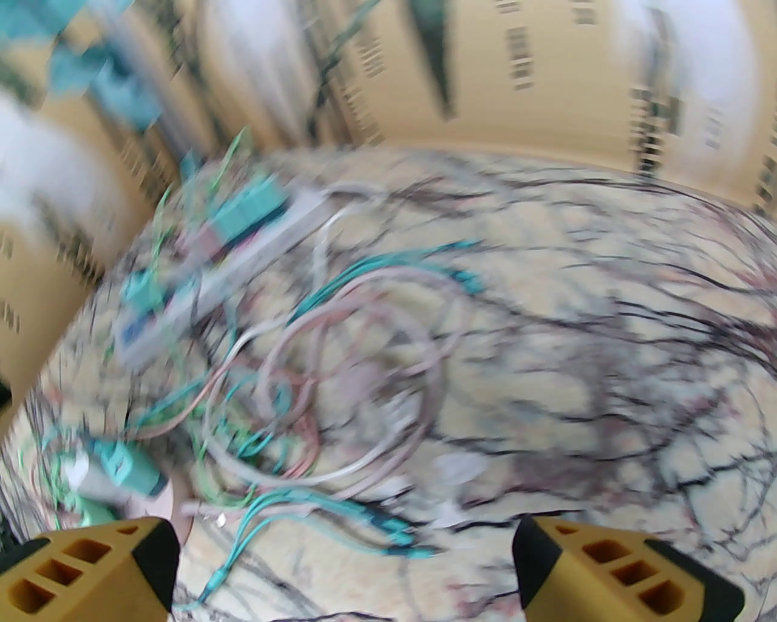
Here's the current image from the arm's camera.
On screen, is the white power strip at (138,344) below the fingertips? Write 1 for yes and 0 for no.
0.

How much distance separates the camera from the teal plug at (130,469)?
25.5 centimetres, roughly.

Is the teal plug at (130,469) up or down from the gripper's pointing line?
For pointing at the teal plug at (130,469), the required vertical shift in the gripper's own frame is down.

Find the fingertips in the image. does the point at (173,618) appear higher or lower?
In the image, the point at (173,618) appears lower than the fingertips.

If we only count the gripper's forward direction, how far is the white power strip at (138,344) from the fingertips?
28.5 centimetres or so.

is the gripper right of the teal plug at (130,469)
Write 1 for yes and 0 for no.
1

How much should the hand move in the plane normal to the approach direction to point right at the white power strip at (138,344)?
It's 23.2 centimetres left and 12.8 centimetres down in the gripper's frame.

